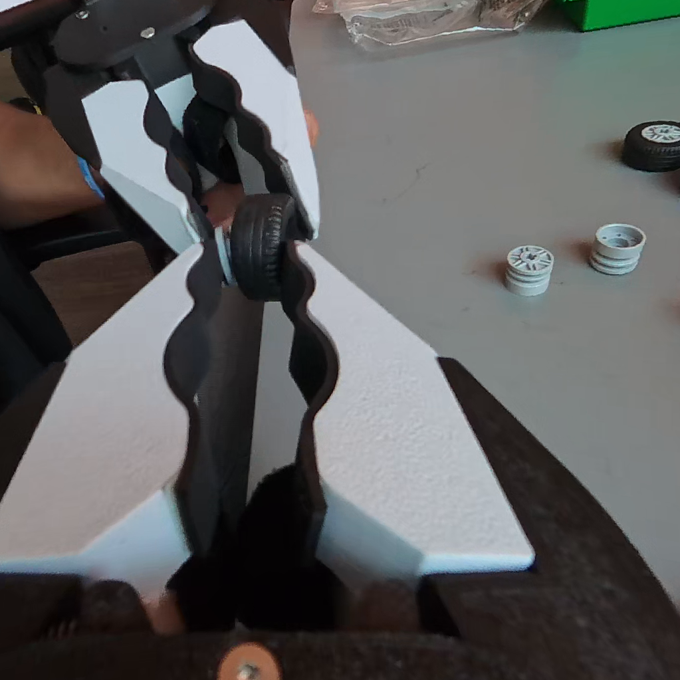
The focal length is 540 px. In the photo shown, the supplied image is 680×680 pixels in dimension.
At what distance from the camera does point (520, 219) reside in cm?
28.2

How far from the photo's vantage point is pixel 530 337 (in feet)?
0.76

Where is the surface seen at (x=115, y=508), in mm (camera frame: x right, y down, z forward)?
(-29, 21, 67)

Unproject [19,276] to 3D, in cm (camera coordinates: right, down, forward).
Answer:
(-20.9, -4.2, 31.6)

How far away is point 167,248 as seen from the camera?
0.554 feet

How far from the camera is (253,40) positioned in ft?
0.61

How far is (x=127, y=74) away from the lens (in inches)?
7.52

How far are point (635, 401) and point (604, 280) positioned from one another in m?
0.06

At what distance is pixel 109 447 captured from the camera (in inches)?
2.94

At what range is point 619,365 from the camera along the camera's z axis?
218mm

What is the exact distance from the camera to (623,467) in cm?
19.1

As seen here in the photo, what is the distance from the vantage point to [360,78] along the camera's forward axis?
16.72 inches

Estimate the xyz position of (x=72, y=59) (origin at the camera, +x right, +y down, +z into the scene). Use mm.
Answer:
(-106, -111, 189)
